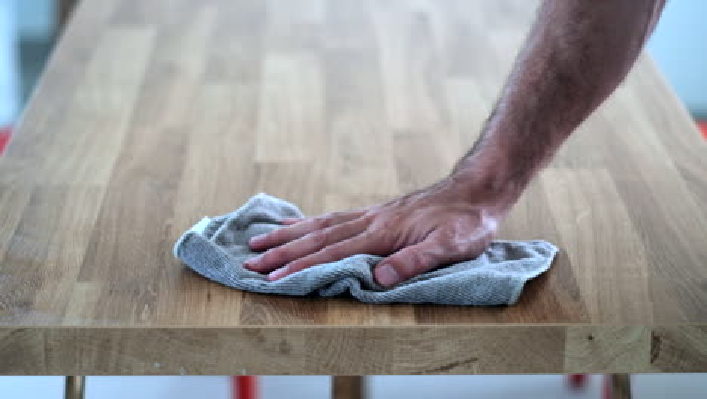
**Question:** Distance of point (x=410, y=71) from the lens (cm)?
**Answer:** I'd say 170.1 cm.

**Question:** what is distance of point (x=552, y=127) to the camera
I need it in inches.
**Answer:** It's 53.7 in away.

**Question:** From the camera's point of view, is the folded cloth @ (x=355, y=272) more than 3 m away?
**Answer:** no

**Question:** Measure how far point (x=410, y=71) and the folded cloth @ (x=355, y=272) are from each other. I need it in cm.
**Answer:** Looks like 46.9 cm.

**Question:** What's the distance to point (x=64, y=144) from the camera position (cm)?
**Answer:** It's 152.2 cm away.

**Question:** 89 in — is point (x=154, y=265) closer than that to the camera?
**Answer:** yes

